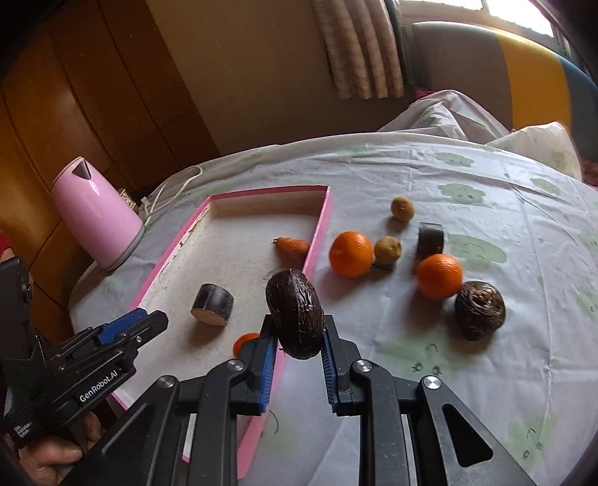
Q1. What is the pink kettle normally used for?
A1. Boiling water

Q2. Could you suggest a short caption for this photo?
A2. Gripper holding a dark oval item over a bed

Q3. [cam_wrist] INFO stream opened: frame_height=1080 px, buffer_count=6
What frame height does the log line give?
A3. 1080 px

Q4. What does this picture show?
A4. A black gripper holds a dark, wrinkled oval object above a bed with a patterned sheet, where a pink-rimmed tray, a pink kettle and several round orange and brown items are set out.

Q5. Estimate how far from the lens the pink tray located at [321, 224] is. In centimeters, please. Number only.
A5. 22.4

